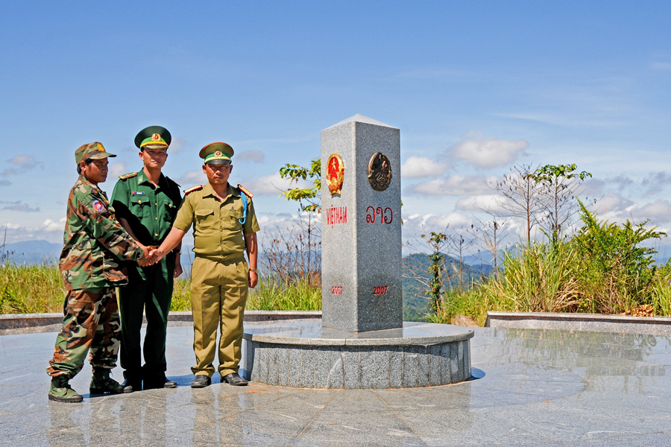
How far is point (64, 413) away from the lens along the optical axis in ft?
15.6

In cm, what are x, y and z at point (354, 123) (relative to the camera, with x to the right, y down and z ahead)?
(20, -107, 655)

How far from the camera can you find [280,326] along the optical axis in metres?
6.75

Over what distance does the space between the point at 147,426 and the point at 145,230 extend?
1921 mm

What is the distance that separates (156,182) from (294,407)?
2.44 meters

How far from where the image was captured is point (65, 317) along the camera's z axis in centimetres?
518

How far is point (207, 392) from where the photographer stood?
5.43 metres

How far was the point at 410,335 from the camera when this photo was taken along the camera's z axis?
19.4 ft

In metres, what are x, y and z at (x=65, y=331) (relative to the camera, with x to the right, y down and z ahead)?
(-2.28, 0.92, 5.18)

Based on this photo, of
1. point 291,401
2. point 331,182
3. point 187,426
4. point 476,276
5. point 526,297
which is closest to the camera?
point 187,426

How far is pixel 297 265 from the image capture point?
14.0 meters

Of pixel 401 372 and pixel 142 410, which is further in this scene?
pixel 401 372

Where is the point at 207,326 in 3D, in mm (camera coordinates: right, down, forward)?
(-1207, 974, 5781)

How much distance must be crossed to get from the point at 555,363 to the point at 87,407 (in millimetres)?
4991

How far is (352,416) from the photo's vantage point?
467 centimetres

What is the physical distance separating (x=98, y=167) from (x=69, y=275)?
97 centimetres

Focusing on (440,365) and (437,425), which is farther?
(440,365)

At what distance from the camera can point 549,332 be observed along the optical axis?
9.97 metres

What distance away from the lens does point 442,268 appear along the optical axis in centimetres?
1369

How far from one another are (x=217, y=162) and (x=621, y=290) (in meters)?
8.45

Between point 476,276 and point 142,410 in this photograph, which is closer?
point 142,410

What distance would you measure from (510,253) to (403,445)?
8.73 m

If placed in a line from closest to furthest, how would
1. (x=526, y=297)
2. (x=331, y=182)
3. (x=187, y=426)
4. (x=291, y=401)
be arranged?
1. (x=187, y=426)
2. (x=291, y=401)
3. (x=331, y=182)
4. (x=526, y=297)
